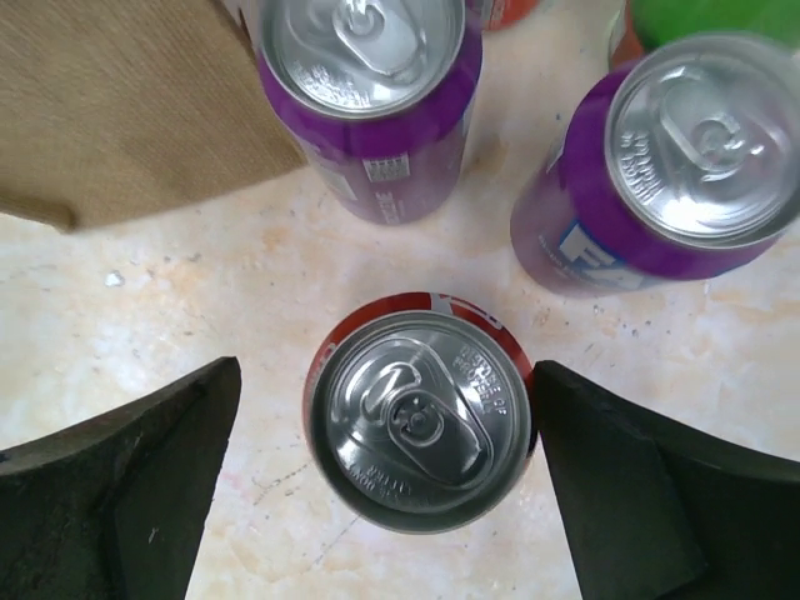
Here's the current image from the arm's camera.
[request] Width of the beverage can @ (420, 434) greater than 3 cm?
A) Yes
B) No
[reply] A) Yes
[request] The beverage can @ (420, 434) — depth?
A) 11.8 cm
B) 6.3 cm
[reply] A) 11.8 cm
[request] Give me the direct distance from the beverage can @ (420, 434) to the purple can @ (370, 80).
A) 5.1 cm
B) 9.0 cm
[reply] B) 9.0 cm
